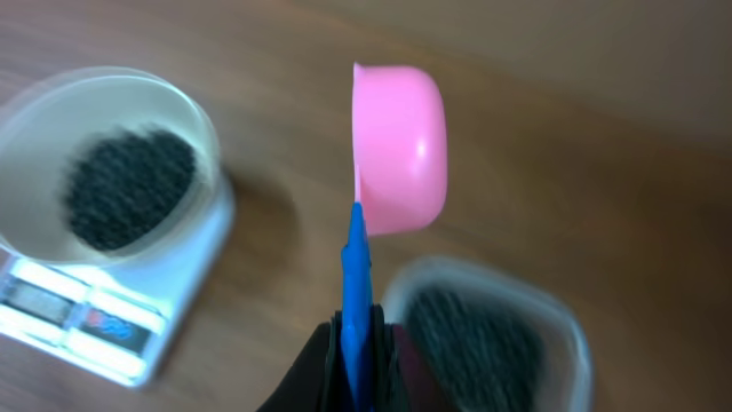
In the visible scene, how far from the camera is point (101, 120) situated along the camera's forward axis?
13.17 inches

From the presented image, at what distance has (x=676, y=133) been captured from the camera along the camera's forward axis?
1.533ft

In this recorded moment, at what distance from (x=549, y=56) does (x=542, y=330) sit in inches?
12.57

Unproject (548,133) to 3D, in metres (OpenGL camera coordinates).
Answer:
(0.228, 0.088, -0.451)

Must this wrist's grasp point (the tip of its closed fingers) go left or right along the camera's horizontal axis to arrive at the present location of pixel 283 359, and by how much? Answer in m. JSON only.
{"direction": "left", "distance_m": 0.072}

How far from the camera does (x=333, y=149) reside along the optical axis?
0.418 meters

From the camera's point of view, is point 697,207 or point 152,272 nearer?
point 152,272

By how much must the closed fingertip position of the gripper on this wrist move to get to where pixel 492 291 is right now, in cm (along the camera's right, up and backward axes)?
(10.9, -3.7, -21.4)

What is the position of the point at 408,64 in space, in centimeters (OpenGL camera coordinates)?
(6.0, 17.9, -47.1)

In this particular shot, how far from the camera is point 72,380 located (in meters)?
0.316

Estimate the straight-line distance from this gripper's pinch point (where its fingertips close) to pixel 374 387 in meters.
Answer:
0.019

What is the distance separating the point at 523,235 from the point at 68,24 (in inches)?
23.50

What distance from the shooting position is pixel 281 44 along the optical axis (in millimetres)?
467

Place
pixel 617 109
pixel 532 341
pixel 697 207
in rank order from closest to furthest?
pixel 532 341
pixel 697 207
pixel 617 109

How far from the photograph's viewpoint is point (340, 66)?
461mm

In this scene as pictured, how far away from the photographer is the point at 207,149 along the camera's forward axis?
1.061ft

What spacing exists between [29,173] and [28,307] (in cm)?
11.6

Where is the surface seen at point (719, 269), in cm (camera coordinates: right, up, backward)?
(39.3, -7.1, -40.4)

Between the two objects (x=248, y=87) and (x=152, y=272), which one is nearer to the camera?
(x=152, y=272)

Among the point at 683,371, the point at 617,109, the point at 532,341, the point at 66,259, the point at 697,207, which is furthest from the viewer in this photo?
the point at 617,109

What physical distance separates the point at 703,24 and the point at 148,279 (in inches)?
22.63

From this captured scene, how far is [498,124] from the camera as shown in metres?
0.449

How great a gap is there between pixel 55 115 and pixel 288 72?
23.7 cm

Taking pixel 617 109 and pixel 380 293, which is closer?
pixel 380 293

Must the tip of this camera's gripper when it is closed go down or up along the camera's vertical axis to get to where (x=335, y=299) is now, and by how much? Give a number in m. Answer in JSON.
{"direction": "down", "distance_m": 0.056}

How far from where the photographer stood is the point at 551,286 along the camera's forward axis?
1.250 feet

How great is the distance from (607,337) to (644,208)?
0.529 feet
